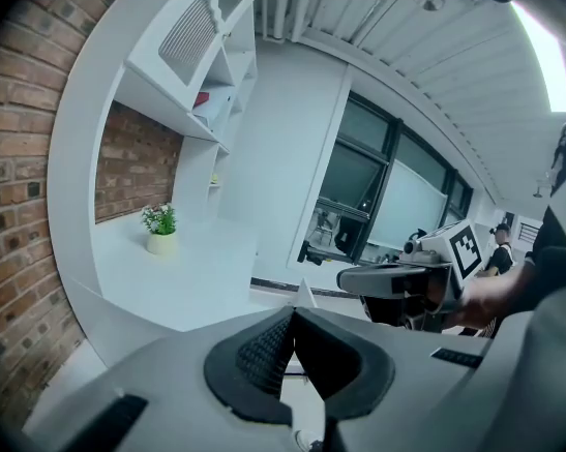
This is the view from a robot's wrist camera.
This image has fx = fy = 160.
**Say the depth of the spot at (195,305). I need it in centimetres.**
35.3 cm

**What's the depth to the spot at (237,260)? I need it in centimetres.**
65.1 cm

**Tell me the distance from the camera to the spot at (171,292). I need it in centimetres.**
36.2 cm

